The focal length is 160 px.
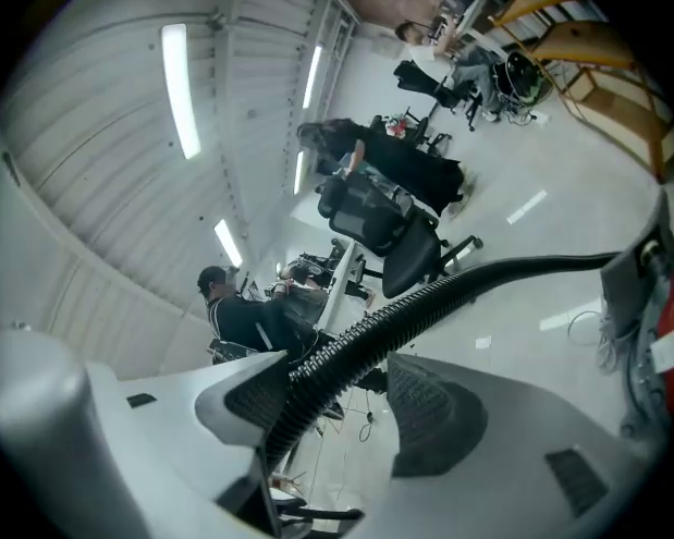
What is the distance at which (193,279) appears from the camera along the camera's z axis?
2.229 meters

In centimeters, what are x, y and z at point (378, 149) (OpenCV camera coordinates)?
(31.6, -91.5, 108.5)

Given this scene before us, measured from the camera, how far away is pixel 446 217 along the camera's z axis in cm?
141.5

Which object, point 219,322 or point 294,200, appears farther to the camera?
point 294,200

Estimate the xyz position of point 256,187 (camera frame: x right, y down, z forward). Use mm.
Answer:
(-1644, -1685, 2991)

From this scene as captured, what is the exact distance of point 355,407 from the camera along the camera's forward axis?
4.779 ft

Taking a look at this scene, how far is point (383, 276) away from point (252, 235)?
11.539ft

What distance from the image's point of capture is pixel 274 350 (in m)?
0.849

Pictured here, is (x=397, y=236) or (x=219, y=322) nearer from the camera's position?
(x=219, y=322)

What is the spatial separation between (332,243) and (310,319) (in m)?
3.422

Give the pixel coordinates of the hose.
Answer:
(425,307)

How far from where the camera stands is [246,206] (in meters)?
2.918

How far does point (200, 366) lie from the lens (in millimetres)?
3112

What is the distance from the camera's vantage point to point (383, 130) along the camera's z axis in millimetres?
2236

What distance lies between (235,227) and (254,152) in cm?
145.3

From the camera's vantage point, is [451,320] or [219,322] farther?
[451,320]

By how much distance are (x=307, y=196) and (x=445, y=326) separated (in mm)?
4435

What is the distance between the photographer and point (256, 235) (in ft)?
12.736
